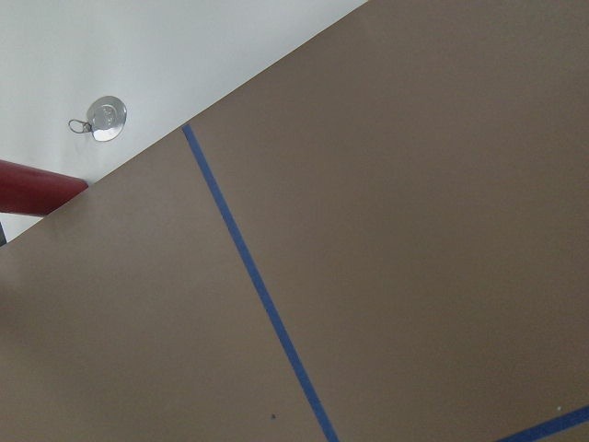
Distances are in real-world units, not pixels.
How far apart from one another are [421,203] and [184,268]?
247mm

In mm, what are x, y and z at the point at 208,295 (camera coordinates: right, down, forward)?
(-88, 74, 436)

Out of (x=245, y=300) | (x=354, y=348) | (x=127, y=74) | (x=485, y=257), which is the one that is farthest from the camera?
(x=127, y=74)

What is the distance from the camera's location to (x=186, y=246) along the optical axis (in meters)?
0.450

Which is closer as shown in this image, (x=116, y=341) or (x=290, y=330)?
(x=290, y=330)

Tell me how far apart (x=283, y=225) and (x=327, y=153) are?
0.081 meters

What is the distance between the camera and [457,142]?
37.7 cm

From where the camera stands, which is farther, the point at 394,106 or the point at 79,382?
the point at 79,382

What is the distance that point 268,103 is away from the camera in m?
0.437

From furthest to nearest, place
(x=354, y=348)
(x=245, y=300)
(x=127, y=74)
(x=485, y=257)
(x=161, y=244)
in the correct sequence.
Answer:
(x=127, y=74) → (x=161, y=244) → (x=245, y=300) → (x=354, y=348) → (x=485, y=257)

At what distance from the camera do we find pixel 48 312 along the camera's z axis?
0.497 metres

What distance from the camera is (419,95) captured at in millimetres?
391

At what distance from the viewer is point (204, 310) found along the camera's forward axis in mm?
436

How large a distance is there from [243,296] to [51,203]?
0.919 feet

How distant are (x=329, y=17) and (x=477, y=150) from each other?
274 millimetres

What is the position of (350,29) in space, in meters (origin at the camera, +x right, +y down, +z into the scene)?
(0.054, -0.189, 0.418)

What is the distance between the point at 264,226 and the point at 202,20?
340mm

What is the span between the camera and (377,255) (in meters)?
0.389

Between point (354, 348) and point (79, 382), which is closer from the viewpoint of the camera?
point (354, 348)

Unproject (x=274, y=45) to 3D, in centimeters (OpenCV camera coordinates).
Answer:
(-2.6, -22.8, 54.9)

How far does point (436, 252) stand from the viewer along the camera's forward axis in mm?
374

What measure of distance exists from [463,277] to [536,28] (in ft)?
0.733

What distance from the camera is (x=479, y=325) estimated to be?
1.172 ft
